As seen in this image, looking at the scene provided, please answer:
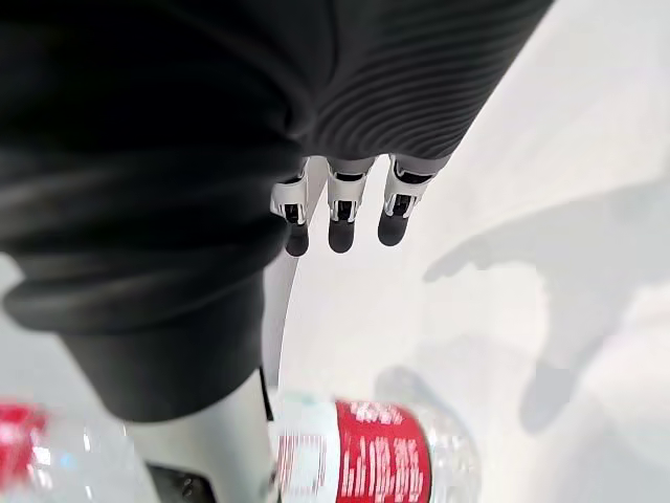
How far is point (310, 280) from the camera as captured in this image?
49.8cm

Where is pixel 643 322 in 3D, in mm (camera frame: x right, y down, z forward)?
(140, 26, 137)

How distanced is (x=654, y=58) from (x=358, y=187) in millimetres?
165

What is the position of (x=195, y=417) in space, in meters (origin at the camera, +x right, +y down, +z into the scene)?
(-0.027, 0.031, 0.065)

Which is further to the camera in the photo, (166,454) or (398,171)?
(398,171)

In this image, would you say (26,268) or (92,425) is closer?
(26,268)

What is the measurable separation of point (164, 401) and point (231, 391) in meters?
0.013

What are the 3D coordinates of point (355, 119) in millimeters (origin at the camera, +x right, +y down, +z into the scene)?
(6, -31, 68)

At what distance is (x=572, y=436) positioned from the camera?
151 mm

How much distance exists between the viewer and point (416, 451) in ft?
0.562

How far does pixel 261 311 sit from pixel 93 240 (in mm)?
32

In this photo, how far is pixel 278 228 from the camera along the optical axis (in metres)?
0.062

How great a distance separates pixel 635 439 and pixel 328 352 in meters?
0.303

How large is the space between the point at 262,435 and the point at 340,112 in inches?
3.08

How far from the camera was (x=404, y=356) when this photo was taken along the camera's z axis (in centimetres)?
27.1

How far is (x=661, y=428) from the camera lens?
0.124m

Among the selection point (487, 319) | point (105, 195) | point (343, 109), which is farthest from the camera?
point (487, 319)

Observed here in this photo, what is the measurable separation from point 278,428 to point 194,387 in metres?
0.113

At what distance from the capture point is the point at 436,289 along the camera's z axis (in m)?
0.255

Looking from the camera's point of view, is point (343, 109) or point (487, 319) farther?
point (487, 319)

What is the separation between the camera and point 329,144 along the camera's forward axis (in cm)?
7.5

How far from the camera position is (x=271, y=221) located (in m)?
0.061

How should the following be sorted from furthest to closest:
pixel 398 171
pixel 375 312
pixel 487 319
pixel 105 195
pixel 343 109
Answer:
pixel 375 312, pixel 487 319, pixel 398 171, pixel 343 109, pixel 105 195
